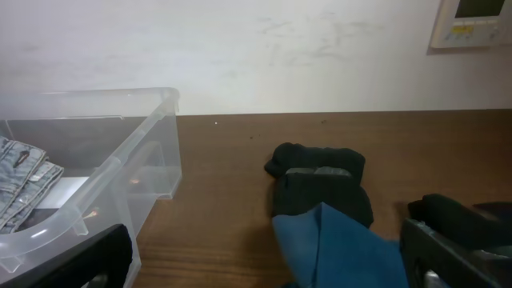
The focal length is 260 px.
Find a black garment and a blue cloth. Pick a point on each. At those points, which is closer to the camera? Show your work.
Black garment: pixel (294, 156), depth ≈ 40.3 cm
Blue cloth: pixel (338, 256), depth ≈ 19.9 cm
Comparison: 19.9 < 40.3
Closer to the camera: blue cloth
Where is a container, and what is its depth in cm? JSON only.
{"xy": [104, 131], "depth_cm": 41.2}
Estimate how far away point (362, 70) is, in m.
0.56
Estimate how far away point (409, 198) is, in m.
0.35
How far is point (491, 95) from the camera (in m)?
0.58
